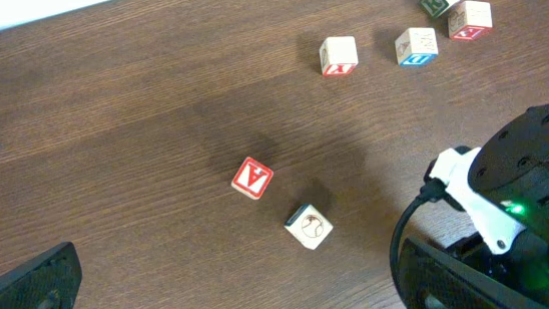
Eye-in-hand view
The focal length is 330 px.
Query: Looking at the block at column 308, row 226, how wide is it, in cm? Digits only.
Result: 3.4
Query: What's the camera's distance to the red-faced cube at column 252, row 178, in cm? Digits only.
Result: 31.0
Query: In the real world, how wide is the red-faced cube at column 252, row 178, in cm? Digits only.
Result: 3.0
